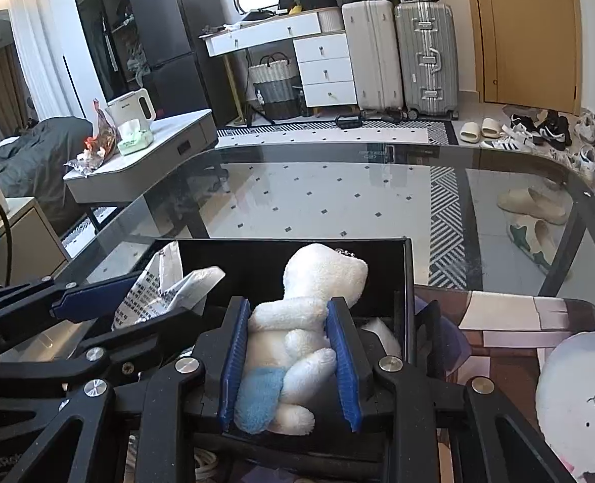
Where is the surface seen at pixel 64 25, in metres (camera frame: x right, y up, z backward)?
(-2.339, 2.174, -1.867)

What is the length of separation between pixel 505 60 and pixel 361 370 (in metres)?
2.498

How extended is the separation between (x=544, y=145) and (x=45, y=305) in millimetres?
1764

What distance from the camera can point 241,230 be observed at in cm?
35.0

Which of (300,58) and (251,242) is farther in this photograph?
(300,58)

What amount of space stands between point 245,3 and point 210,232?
2348mm

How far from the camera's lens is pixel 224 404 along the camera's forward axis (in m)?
0.072

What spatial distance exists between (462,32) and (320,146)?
2.037m

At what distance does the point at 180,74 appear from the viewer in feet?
6.518

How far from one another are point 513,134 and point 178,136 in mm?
1472

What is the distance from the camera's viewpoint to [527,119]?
49.80 inches

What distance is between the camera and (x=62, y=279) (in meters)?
0.329

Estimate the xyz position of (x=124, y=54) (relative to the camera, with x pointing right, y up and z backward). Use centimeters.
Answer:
(-156.2, 168.3, -210.7)

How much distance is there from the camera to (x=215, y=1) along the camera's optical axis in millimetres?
1868

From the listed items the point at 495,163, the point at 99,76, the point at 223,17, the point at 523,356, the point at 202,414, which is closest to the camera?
the point at 202,414

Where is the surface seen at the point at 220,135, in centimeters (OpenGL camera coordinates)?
(-56.5, 78.0, -215.1)

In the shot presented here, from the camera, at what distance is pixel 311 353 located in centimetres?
10.6

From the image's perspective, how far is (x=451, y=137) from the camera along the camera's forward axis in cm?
144.7

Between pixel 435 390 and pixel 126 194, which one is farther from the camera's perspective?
pixel 126 194

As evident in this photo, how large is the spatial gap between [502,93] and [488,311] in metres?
2.384

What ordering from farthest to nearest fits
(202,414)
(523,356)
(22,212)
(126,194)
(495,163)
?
(126,194), (22,212), (495,163), (523,356), (202,414)

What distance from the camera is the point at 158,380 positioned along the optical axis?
0.237ft

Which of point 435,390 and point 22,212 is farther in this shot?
point 22,212
